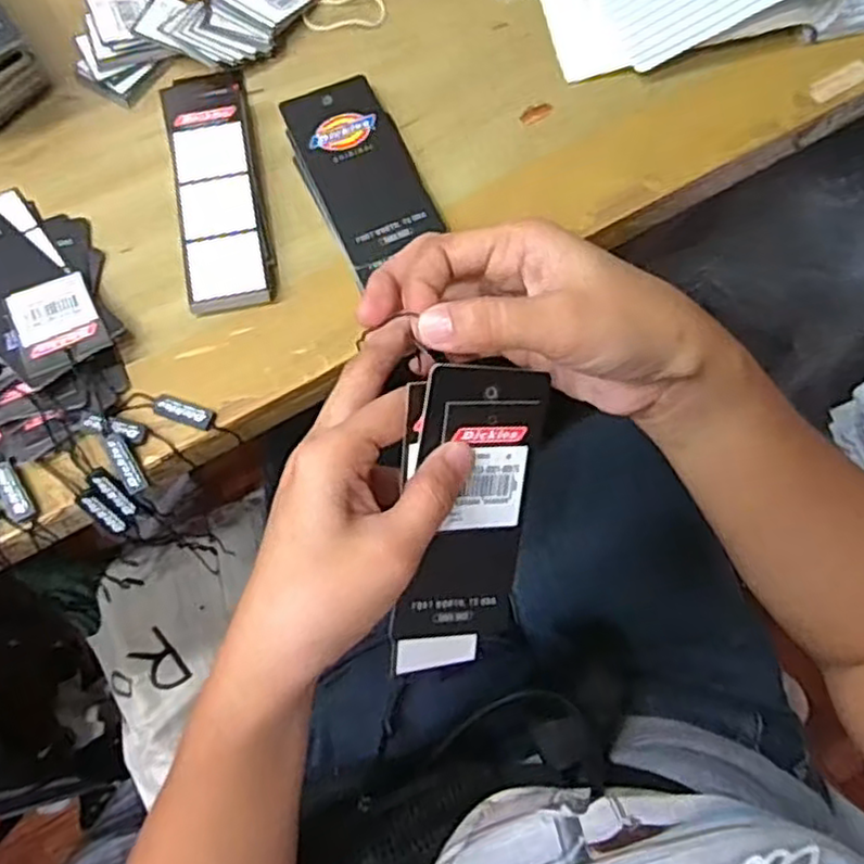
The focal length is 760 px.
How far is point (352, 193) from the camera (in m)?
0.381
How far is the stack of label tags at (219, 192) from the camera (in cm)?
38.4
